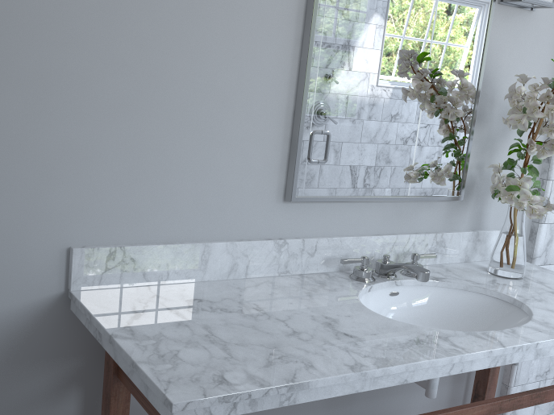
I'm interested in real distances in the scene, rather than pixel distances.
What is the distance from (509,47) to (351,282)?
99 cm

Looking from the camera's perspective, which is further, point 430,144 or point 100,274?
point 430,144

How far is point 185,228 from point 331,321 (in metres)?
0.47

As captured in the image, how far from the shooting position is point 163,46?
176cm

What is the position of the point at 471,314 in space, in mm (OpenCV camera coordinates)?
(592, 327, 2189)

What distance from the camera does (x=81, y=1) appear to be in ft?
5.36

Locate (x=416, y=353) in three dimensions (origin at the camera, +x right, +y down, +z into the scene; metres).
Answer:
(0.31, 0.33, 1.61)

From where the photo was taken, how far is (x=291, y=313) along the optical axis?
5.82ft

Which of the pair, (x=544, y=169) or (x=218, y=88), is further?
(x=544, y=169)

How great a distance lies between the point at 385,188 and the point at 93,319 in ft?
3.33

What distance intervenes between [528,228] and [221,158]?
52.5 inches

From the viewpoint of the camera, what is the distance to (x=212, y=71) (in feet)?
6.06

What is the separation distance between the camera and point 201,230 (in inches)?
76.1

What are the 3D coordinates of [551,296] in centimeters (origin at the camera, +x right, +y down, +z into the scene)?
(84, 27, 220)

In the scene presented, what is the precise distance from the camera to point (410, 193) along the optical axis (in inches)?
89.6

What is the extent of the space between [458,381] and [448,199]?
74cm

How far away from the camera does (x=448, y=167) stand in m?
2.34

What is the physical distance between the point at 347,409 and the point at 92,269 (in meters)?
1.06

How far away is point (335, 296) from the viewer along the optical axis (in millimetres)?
1948

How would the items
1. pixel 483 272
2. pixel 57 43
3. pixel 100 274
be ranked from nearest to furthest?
pixel 57 43, pixel 100 274, pixel 483 272

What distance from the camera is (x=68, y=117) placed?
1.68 metres

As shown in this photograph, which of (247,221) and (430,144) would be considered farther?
(430,144)

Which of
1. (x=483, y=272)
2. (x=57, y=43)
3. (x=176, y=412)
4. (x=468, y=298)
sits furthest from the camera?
(x=483, y=272)
